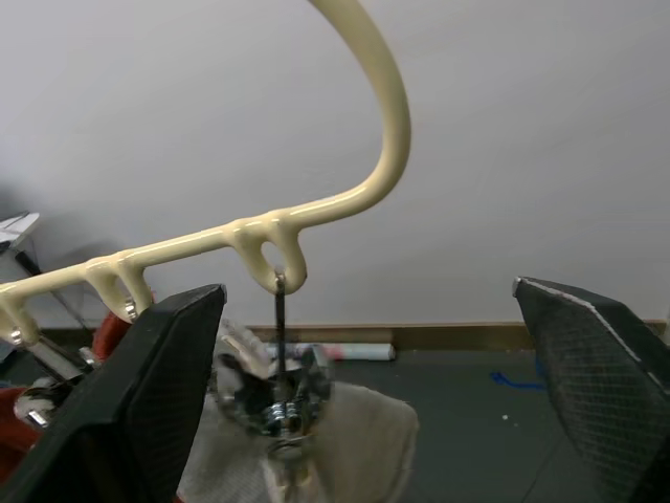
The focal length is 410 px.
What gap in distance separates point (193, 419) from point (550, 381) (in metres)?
0.08

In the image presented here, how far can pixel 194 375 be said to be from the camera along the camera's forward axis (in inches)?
3.23

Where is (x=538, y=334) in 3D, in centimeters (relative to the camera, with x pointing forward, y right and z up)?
(9.3, 4.7, -1.9)

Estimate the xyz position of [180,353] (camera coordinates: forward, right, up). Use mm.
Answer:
(76, -28, -19)

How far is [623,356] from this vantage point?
0.07 metres

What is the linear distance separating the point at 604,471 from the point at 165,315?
84mm

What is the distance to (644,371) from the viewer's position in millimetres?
63

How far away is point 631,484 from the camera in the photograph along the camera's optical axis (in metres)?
0.07

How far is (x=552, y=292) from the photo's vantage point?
0.09 metres

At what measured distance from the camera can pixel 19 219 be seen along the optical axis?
3.172 ft

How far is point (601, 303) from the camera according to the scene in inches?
3.08

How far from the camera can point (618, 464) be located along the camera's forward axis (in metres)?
0.07

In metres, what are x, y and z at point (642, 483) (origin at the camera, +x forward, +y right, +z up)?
(0.064, 0.049, -0.036)

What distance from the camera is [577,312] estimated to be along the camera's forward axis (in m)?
0.08
